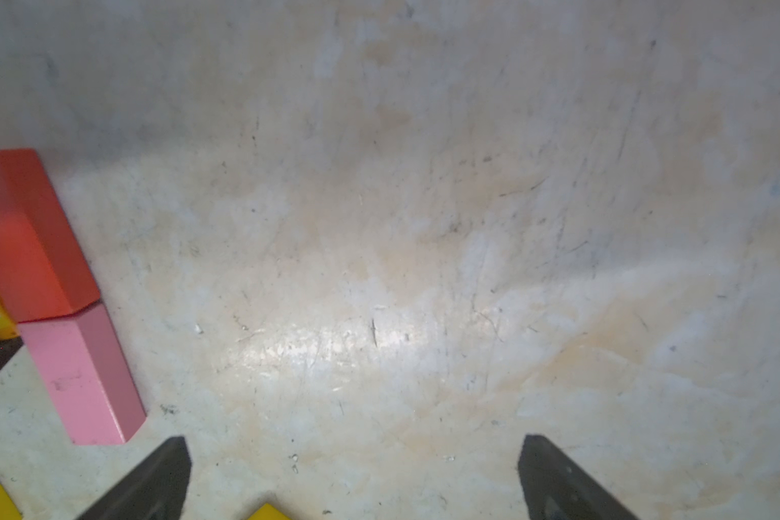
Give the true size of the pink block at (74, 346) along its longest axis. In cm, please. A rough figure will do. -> 6 centimeters
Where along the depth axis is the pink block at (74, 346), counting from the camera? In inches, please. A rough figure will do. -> 6 inches
